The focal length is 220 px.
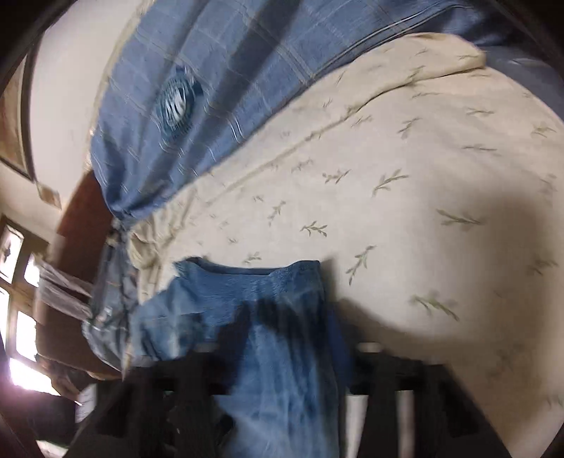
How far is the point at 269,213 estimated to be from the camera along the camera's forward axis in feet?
0.725

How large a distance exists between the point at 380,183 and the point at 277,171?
0.442 feet

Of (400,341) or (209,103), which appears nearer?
(400,341)

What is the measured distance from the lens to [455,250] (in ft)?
0.292

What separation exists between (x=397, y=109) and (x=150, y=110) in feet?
1.674

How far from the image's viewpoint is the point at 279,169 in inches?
9.43

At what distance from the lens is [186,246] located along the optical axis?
0.382 meters

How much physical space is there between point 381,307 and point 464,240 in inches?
2.38

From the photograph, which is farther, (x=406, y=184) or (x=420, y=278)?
(x=406, y=184)

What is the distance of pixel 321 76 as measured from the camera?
0.243m

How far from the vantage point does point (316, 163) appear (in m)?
0.194

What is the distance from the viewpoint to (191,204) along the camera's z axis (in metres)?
0.456

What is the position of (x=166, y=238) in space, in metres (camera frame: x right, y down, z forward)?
(-0.301, -0.023, 0.497)

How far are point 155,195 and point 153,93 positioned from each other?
0.286 m

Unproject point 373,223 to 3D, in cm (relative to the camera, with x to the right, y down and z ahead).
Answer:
(5.7, -1.6, 13.2)

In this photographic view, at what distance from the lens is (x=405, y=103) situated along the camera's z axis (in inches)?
5.30

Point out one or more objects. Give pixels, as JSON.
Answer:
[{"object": "pants", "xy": [282, 334]}, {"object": "window", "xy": [18, 299]}]
